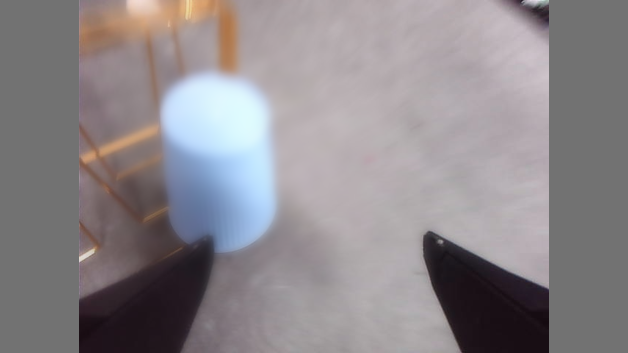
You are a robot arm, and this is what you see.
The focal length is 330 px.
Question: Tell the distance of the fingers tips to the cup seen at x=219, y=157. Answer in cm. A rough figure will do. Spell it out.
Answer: Eight centimetres

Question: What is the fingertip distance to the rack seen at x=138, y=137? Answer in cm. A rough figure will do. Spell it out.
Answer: Twenty-eight centimetres

